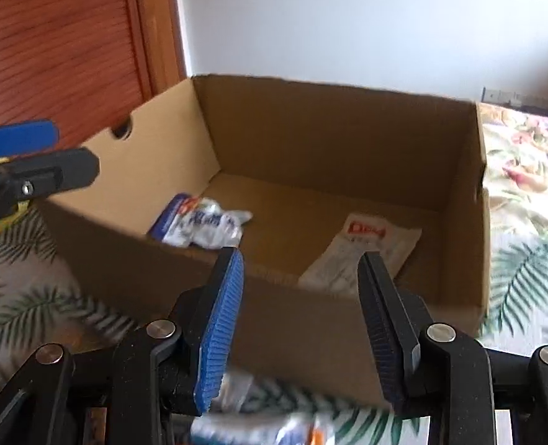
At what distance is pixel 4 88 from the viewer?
2.389 ft

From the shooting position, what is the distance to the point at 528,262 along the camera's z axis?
0.30m

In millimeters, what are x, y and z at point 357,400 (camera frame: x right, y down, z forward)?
(51, 118, 228)

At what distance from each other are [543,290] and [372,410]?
0.18 m

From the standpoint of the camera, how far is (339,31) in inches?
69.93

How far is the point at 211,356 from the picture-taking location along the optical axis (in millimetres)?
83

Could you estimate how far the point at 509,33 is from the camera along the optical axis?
1.43 m

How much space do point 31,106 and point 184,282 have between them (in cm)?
91.2

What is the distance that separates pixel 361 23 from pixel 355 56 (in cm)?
18.1

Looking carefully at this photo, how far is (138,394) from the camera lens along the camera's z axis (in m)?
0.06

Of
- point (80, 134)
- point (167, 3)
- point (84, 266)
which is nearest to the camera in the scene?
point (84, 266)

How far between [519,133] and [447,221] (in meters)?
0.89

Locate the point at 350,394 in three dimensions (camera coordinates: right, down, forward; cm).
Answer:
(4.6, 11.2, 22.5)

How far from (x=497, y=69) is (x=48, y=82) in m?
1.93

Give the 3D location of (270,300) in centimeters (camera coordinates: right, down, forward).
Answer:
(-0.2, 3.7, 17.9)

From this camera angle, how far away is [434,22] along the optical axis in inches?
61.35

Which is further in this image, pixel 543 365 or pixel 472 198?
pixel 472 198

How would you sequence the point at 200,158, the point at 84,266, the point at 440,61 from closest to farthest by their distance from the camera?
the point at 84,266 → the point at 200,158 → the point at 440,61

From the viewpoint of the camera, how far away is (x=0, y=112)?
0.74 metres

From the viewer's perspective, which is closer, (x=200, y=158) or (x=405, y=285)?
(x=405, y=285)

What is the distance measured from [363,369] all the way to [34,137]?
0.23 m

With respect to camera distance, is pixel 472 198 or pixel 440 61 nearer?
pixel 472 198

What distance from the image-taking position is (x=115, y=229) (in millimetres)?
200
